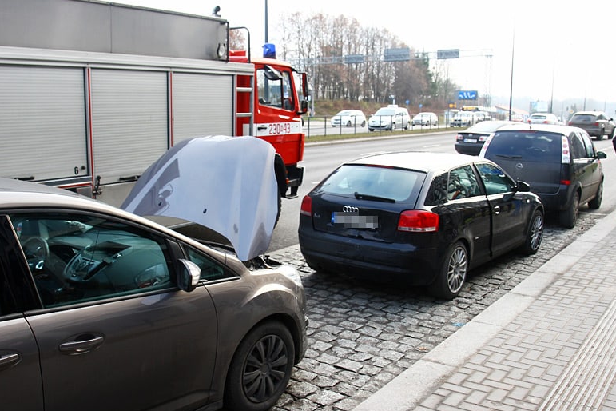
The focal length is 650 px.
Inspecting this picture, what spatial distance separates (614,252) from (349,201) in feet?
15.4

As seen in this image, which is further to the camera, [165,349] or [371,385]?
[371,385]

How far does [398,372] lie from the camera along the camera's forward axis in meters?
5.03

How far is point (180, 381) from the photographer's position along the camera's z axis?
3.54m

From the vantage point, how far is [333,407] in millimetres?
4378

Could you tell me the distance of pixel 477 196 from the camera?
24.4ft

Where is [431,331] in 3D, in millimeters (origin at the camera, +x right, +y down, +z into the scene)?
(1123, 1152, 5970)

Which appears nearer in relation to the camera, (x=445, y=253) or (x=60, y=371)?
(x=60, y=371)

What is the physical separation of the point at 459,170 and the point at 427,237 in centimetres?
126

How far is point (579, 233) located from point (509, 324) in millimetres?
5637

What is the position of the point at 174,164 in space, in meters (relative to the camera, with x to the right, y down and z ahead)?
(-1.37, -0.42, 6.61)

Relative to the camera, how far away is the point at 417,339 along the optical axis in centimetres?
575

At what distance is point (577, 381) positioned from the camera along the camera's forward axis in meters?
4.85

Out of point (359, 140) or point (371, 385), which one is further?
point (359, 140)

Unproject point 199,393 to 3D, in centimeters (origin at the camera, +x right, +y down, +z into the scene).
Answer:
(-63, 108, 370)

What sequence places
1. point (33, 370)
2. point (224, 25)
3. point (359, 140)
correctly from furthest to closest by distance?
point (359, 140) > point (224, 25) > point (33, 370)

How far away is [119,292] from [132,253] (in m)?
0.24

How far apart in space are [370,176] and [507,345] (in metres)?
2.35

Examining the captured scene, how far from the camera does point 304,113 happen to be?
13510 millimetres

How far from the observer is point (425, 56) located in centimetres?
8053

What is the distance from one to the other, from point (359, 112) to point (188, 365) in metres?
53.8

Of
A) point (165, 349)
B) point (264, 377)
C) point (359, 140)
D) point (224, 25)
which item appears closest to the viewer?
point (165, 349)

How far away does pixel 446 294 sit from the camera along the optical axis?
6828mm
